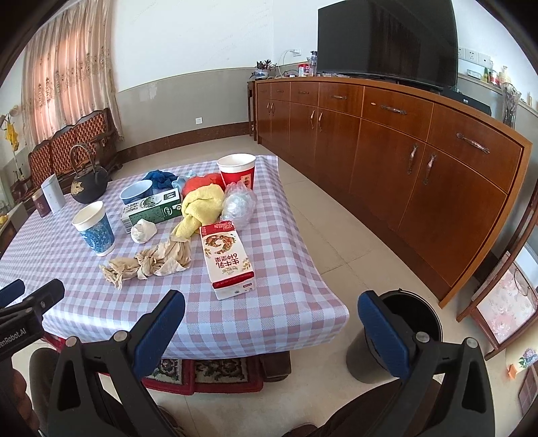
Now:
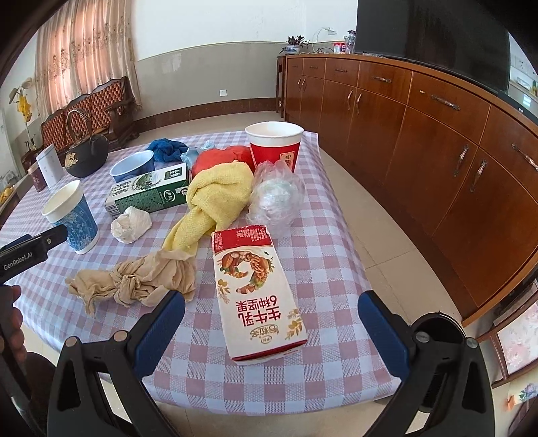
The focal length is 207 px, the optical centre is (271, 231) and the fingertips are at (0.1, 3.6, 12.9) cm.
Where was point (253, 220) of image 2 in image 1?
[224, 218]
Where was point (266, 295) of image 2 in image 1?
[231, 253]
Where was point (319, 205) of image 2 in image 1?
[271, 208]
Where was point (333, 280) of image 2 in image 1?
[276, 250]
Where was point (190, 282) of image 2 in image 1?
[188, 256]
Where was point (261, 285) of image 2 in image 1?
[228, 249]
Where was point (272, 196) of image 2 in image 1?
[235, 203]
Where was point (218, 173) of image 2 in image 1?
[201, 193]
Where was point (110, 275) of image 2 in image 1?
[135, 257]
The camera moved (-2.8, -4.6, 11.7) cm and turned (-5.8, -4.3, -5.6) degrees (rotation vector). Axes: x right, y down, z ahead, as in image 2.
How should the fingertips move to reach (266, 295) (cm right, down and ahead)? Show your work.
Match in image 1: (231, 253)
Lens distortion: small
With the camera's turn undone = (231, 253) rotated by (5.8, 4.3, 5.6) degrees = (246, 229)
Shift in y = 229 − 295 = -66 px
Pixels from centre = 229 − 231 = -2 px
Depth = (focal length × move down − pixels from centre × move ahead) ÷ shift = (207 × (-4.6) − (-2) × 11.7) ÷ (-66) = (-952.2 − (-23.4)) ÷ (-66) = -928.8 ÷ (-66) = 14.1 cm
Right of the camera = (x − centre x) × depth ÷ focal length = (266 − 271) × 14.1 ÷ 207 = -0.3 cm
Down from the camera = (y − centre y) × depth ÷ focal length = (295 − 231) × 14.1 ÷ 207 = 4.4 cm
From the fingertips = (right, down, depth) − fingertips = (-0.3, 4.4, 14.1) − (0.1, 3.6, 12.9) = (-0.4, 0.8, 1.2) cm
Would the fingertips close on that exact spot? maybe
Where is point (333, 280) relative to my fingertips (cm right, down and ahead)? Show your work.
Match in image 1: (276, 250)
Lens distortion: small
With the camera's turn undone = (276, 250) rotated by (5.8, 4.3, 5.6) degrees = (291, 230)
Shift in y = 230 − 280 = -50 px
Pixels from centre = 230 − 231 = -1 px
Depth = (focal length × move down − pixels from centre × move ahead) ÷ shift = (207 × (-4.6) − (-1) × 11.7) ÷ (-50) = (-952.2 − (-11.7)) ÷ (-50) = -940.5 ÷ (-50) = 18.8 cm
Right of the camera ≈ 5.9 cm
Down from the camera ≈ 4.7 cm
From the fingertips = (right, down, depth) − fingertips = (5.9, 4.7, 18.8) − (0.1, 3.6, 12.9) = (5.8, 1.1, 5.9) cm
Would the fingertips close on that exact spot? no
